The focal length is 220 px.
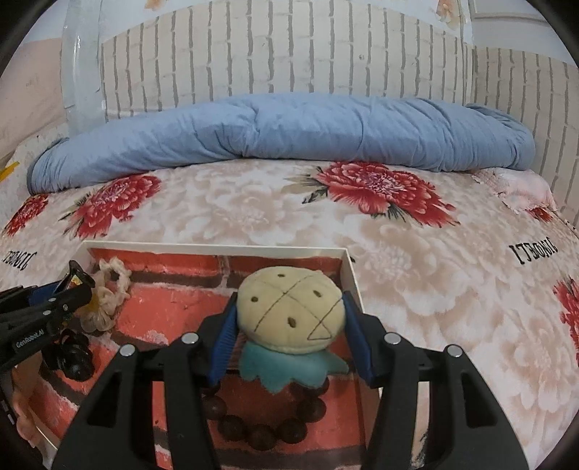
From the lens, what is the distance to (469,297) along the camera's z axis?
0.177m

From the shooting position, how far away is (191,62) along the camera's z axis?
0.622 meters

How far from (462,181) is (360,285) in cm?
51.8

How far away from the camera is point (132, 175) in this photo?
46.5cm

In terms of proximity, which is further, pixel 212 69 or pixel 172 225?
pixel 212 69

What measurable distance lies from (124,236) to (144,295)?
0.141m

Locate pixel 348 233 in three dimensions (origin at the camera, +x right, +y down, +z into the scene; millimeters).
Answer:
(72, -5, 269)

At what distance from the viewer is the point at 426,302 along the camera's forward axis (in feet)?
0.608

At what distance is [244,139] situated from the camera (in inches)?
17.80

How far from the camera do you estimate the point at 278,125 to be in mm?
450

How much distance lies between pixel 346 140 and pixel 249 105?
259 millimetres

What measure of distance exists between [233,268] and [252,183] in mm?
218

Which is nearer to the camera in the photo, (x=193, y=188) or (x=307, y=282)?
(x=307, y=282)

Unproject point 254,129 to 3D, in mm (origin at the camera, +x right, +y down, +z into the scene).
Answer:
(-80, -238, 450)

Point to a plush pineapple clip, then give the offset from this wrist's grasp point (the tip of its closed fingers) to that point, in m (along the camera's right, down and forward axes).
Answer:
(290,311), offset (-0.001, -0.004, -0.036)

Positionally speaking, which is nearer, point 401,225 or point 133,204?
point 401,225

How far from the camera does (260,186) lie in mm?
382

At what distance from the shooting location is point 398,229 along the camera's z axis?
10.45 inches
